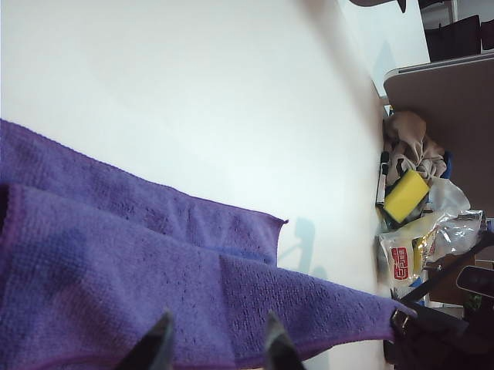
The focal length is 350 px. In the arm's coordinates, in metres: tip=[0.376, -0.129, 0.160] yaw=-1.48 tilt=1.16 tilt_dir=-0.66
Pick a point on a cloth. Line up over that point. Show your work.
Cloth: at (35, 161)
Spot straight below the gripper: (23, 299)
Offset right in the picture ≈ -0.001 m
Offset up in the picture ≈ 0.062 m
Picture right, in the arm's axes = (cos(yaw), sin(yaw)) = (cos(-1.48), sin(-1.48)) = (0.091, -0.996)
Picture up, in the arm's axes = (-sin(yaw), cos(yaw)) = (0.996, 0.091)
Move = offset right × picture right + offset up × picture up = -0.001 × (0.091, -0.996) + 0.062 × (0.996, 0.091) = (0.062, 0.007) m
New position = tip + move = (0.376, -0.129) + (0.062, 0.007) = (0.438, -0.122) m
Length of the move = √(0.062² + 0.007²) = 0.062 m
Lined up to begin with (within 0.02 m)? 0.062 ≥ 0.02, so no
